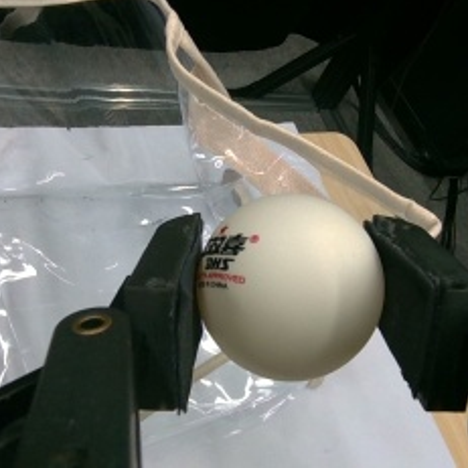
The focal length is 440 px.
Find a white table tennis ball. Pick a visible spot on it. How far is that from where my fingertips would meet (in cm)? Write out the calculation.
Where the fingertips would meet: pixel (285, 250), depth ~ 11.2 cm
White table tennis ball: pixel (290, 286), depth ~ 8.0 cm
Forward = object depth - fingertip depth = 8.0 - 11.2 = -3.2 cm
Right of the fingertips ~ -0.2 cm
Down from the fingertips ~ 0.5 cm
Total distance = sqrt(forward**2 + right**2 + down**2) = sqrt((-3.2)**2 + (-0.2)**2 + 0.5**2) = 3.2 cm
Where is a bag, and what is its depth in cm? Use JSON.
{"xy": [37, 128], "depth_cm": 38.7}
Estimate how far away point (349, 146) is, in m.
0.555
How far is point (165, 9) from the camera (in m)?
0.256
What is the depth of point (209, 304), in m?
0.086
